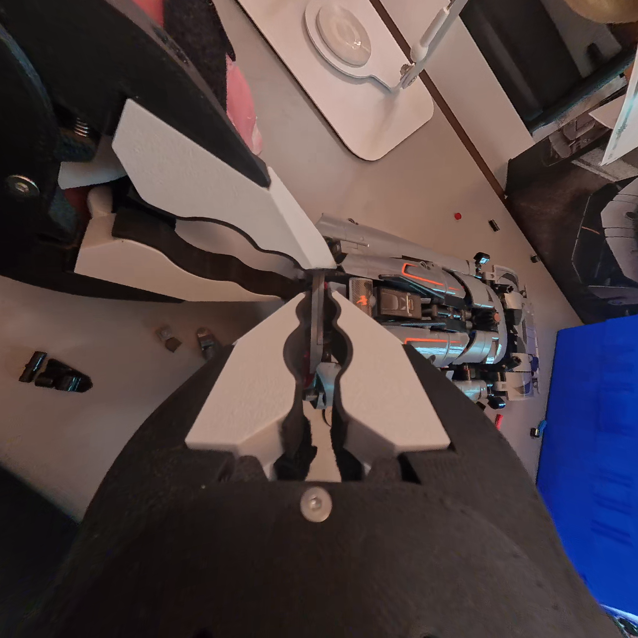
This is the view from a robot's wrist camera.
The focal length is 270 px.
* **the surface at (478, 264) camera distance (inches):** 9
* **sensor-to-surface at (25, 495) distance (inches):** 5
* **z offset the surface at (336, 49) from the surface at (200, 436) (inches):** 8
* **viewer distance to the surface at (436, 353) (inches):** 7
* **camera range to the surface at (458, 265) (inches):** 8
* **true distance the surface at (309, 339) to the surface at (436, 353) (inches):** 3
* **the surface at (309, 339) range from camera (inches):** 6
